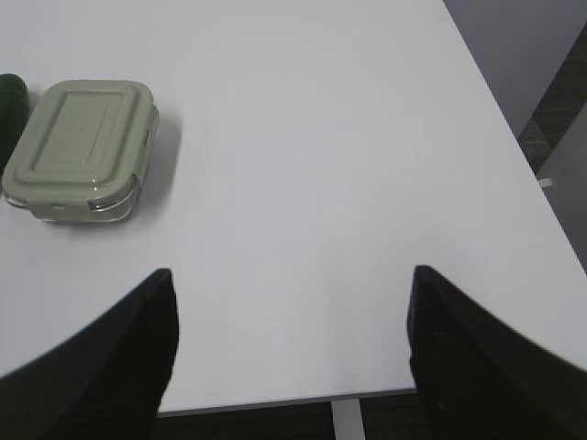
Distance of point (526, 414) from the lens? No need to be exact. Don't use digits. Seven centimetres.
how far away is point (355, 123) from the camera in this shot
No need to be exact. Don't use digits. Forty-six centimetres.
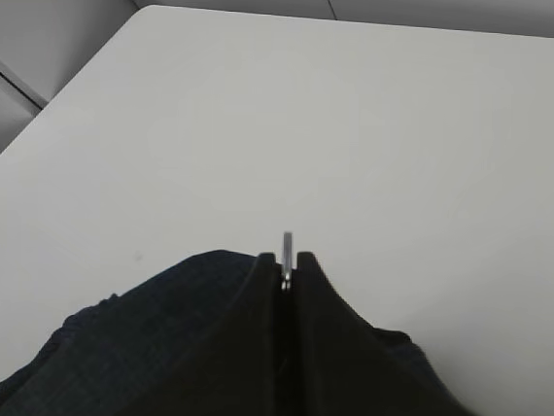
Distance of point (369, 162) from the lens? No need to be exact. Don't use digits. Thirty-eight centimetres.
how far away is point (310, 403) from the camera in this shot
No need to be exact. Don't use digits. Six centimetres.
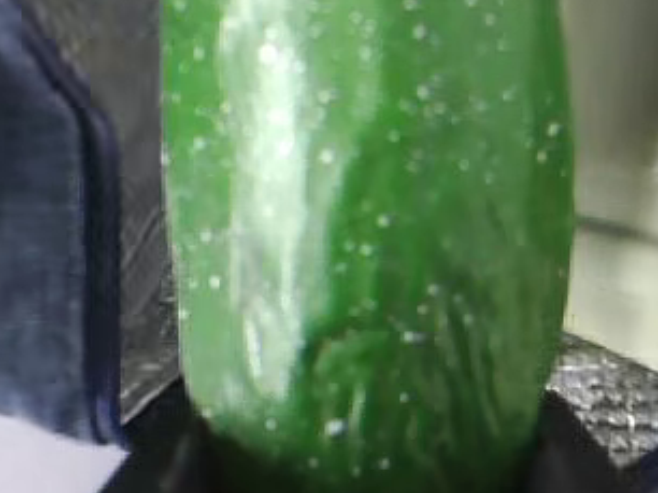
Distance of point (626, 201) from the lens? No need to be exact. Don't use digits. Twenty-one centimetres.
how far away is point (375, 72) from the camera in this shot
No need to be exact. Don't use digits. Nine centimetres.
